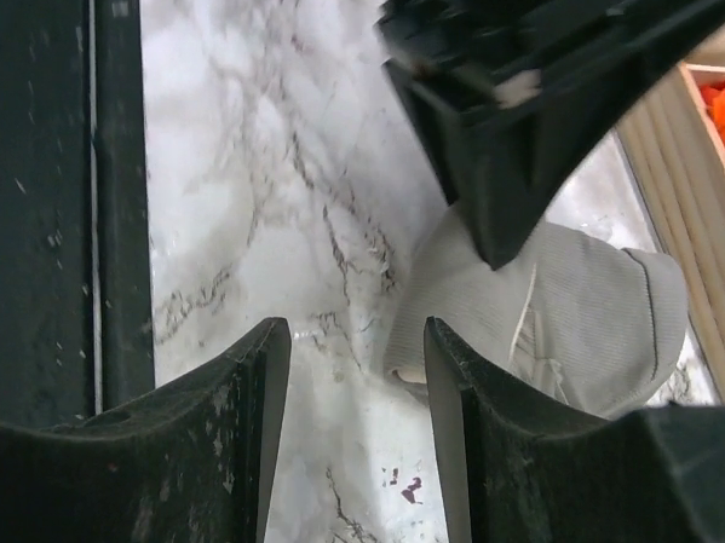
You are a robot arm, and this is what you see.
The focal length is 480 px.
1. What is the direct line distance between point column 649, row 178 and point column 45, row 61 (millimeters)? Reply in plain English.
Close to 314 millimetres.
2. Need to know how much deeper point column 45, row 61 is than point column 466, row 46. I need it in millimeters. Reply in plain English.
Something like 92 millimetres.
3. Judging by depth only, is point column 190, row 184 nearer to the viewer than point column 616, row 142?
yep
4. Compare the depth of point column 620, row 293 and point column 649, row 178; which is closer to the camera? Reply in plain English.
Closer: point column 620, row 293
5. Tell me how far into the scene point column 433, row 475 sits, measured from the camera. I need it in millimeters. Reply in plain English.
Its depth is about 194 millimetres.
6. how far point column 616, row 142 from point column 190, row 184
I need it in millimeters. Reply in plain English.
The distance is about 247 millimetres.
